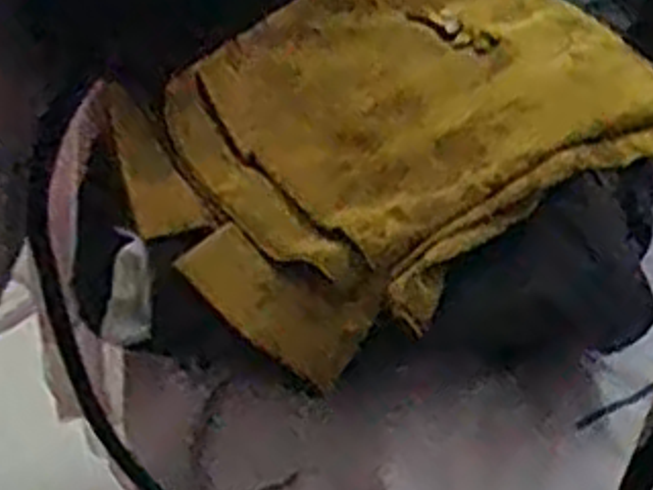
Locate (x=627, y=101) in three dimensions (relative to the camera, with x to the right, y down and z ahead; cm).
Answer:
(17.3, -8.3, 68.4)

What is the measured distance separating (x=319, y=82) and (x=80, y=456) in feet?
1.659

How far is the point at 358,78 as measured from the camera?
75.2 cm

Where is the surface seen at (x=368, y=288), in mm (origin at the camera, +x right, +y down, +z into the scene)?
(22, 23, 621)

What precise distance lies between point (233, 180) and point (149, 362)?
0.115m

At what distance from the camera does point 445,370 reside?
62.1cm

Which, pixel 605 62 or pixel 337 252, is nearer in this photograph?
pixel 337 252

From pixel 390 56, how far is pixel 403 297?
0.695 feet

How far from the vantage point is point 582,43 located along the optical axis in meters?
0.724

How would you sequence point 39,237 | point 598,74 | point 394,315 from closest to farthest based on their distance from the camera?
point 39,237
point 394,315
point 598,74

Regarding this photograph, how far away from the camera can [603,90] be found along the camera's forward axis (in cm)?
68.9

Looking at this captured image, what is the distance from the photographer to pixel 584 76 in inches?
27.47

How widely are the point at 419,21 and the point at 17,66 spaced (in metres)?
0.547

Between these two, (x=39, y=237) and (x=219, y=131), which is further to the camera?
(x=219, y=131)

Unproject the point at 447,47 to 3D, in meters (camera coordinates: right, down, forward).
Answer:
(0.076, -0.124, 0.757)

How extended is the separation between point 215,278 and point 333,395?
9.9 cm

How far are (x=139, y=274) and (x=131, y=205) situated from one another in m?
0.039

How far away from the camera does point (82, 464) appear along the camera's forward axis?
111.0 centimetres

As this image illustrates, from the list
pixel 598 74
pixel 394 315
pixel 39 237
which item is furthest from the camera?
pixel 598 74

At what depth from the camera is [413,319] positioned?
23.74 inches

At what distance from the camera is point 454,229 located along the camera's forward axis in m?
0.621

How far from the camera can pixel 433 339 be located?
614 mm

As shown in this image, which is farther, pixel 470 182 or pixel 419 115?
pixel 419 115
